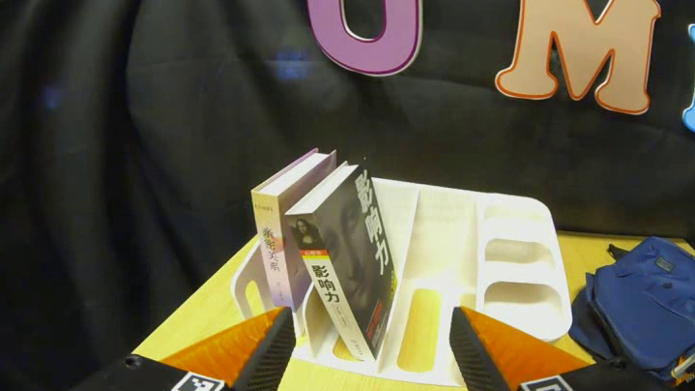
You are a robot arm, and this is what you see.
A string stretched from the dark book at (349, 263) to the white bookshelf at (503, 263) would measure 0.174 m.
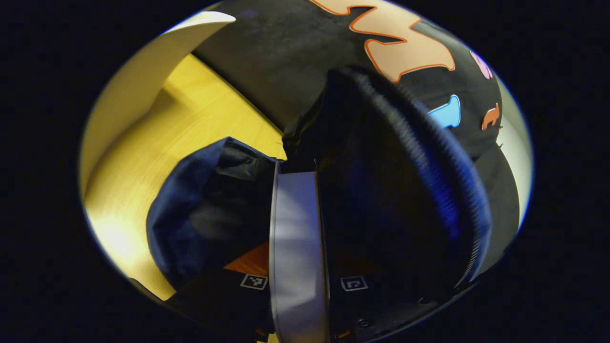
A string stretched from the book at (296, 228) to pixel (276, 224) would measure 0.012 m.
